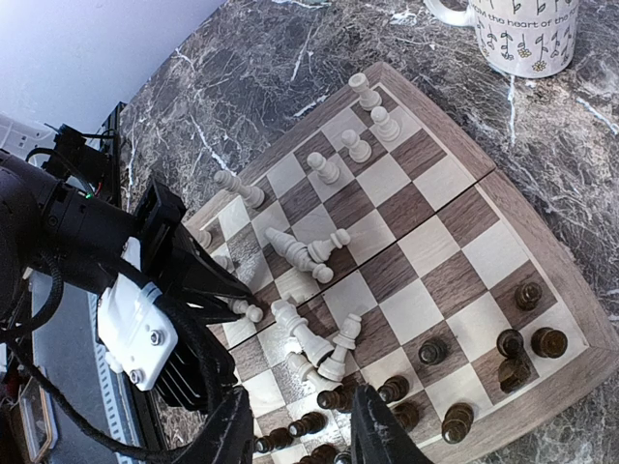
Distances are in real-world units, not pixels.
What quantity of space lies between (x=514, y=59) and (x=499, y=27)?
30mm

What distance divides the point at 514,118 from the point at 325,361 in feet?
0.724

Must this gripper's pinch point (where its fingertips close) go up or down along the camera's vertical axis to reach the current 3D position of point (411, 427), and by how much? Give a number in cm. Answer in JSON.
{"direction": "down", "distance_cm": 6.0}

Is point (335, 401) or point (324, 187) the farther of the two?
point (324, 187)

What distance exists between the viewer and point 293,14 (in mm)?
388

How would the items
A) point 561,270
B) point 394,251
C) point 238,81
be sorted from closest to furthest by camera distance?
point 561,270
point 394,251
point 238,81

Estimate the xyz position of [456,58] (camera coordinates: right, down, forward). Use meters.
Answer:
(0.138, -0.154, 0.244)

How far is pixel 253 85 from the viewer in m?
0.378

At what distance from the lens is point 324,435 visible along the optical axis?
190 mm

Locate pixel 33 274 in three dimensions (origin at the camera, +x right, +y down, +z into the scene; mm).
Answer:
(-708, 109, 679)

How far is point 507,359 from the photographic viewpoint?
0.143 meters

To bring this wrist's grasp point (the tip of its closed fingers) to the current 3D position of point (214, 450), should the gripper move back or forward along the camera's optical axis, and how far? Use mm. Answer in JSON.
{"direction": "back", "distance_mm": 33}

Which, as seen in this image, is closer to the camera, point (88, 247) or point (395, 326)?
point (88, 247)

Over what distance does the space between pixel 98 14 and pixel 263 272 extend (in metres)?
0.632

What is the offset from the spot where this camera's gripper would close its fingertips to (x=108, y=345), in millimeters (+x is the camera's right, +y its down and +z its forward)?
(-97, 5, 48)

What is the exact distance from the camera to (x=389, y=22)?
0.971 ft

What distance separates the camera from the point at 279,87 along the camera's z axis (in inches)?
13.86

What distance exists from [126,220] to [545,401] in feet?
0.859

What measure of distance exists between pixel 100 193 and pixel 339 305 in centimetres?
50.5

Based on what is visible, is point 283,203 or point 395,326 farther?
point 283,203

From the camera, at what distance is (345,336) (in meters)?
0.192

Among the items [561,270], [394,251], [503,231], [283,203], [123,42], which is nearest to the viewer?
[561,270]

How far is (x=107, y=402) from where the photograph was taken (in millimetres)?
360

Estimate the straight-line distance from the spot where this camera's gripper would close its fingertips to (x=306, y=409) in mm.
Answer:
128

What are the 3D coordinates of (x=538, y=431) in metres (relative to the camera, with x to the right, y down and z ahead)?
(0.146, 0.122, 0.142)

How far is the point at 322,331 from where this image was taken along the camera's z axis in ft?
0.702

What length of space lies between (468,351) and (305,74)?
309 mm
